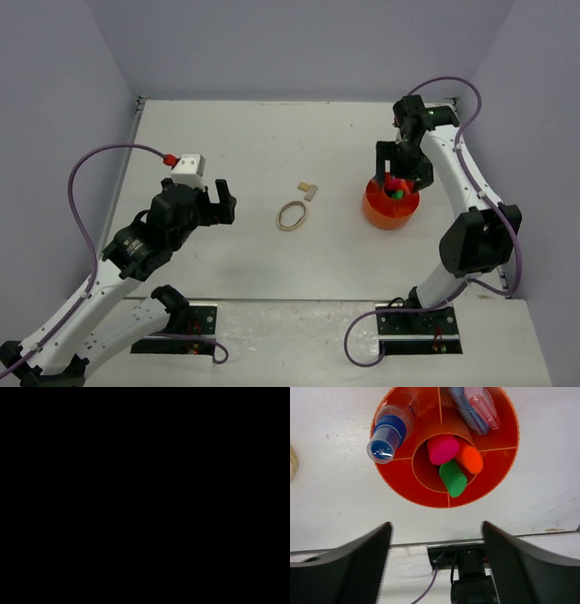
Question: How far must the arm move sideways so the gripper is aligned with the spray bottle near (387, 432), in centimetres? Just the number. Positive means left.
Answer: 3.3

Question: How close are the fingertips to the pastel blue highlighter near (464, 407), distance-wise, in centimetres? Just the number.
Answer: 10.9

Question: How close are the fingertips to the pastel pink highlighter near (485, 410), distance-wise, in centimetres? Just the number.
Answer: 10.6

